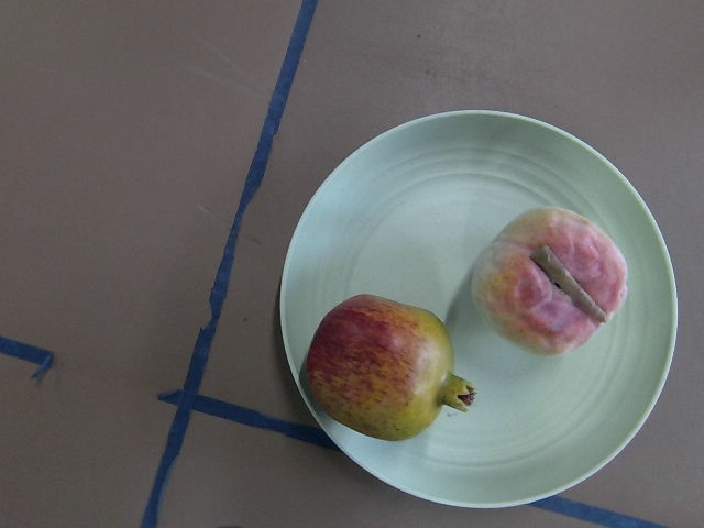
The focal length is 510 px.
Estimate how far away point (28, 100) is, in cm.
33.6
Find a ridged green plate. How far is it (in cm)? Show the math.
Location: (397, 226)
Edge pixels: (478, 111), (478, 506)
Span in the image = 506 − 111 = 395 px
Physical span ≈ 22.6 cm
Distance from the camera = focal length × physical span / span in the image = 510 × 22.6 / 395 = 29.2 cm
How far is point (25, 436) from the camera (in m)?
0.317
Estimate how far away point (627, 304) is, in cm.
30.7
